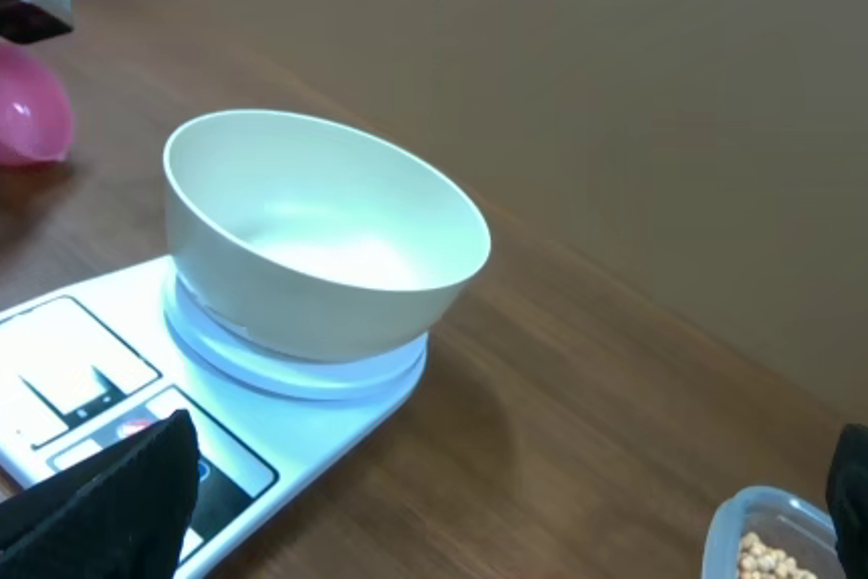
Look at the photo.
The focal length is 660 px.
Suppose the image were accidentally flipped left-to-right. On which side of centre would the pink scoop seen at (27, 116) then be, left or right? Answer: Right.
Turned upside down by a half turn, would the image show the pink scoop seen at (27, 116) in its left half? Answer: No.
